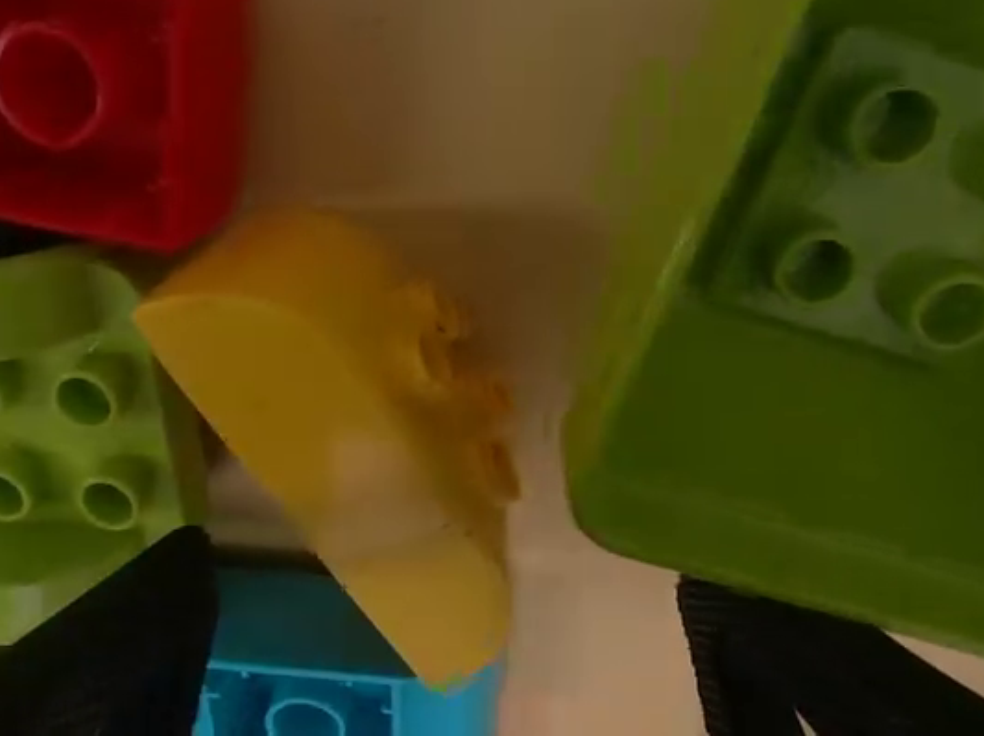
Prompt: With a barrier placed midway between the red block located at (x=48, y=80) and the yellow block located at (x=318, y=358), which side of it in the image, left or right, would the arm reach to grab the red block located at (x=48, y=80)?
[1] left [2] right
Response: 1

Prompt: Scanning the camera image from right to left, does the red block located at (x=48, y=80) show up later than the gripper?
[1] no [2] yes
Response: 2

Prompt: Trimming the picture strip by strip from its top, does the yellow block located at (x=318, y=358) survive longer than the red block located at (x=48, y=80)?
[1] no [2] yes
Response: 2

